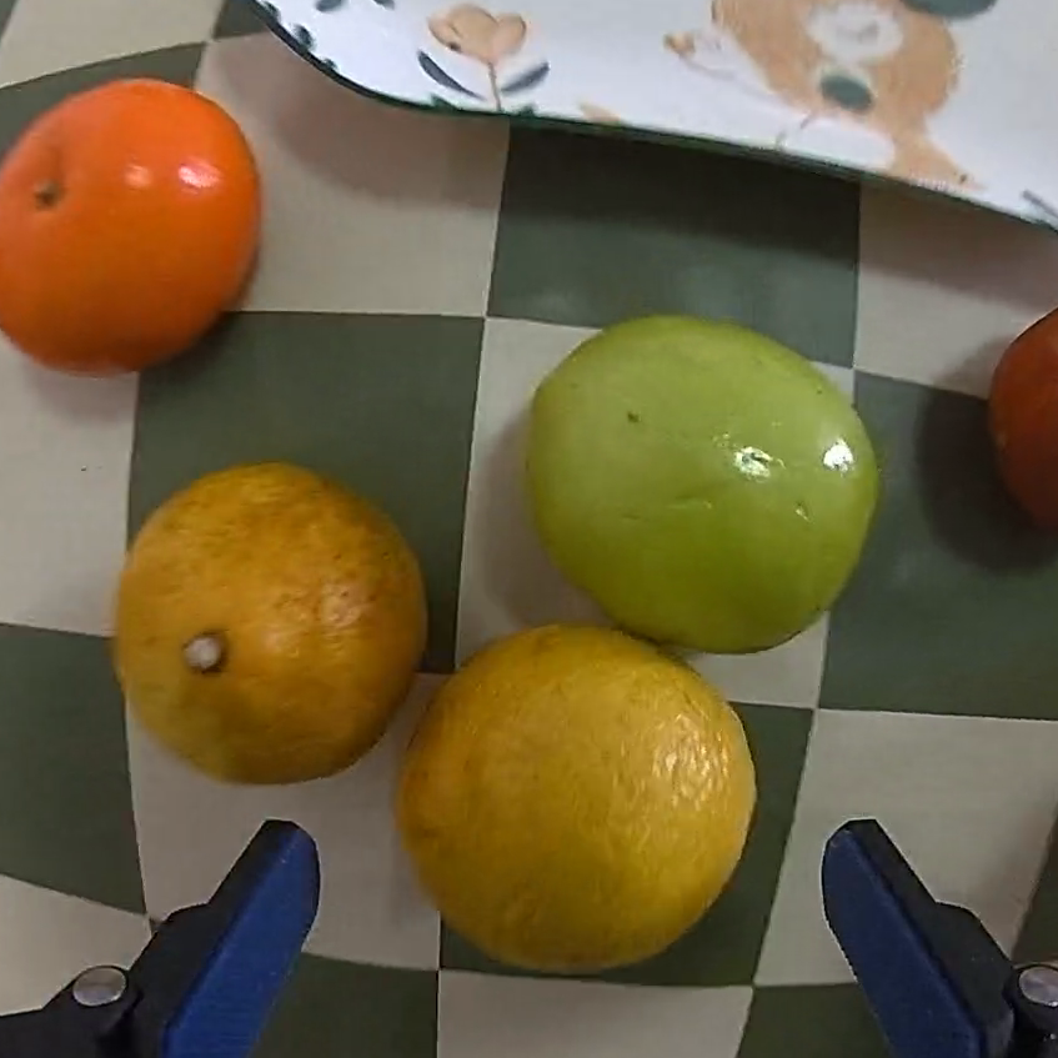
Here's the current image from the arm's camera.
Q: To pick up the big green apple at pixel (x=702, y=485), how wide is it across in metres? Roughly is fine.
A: About 0.05 m.
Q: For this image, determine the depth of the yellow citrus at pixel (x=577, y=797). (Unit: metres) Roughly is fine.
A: About 0.10 m.
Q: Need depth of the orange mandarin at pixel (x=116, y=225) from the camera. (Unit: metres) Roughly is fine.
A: About 0.09 m.
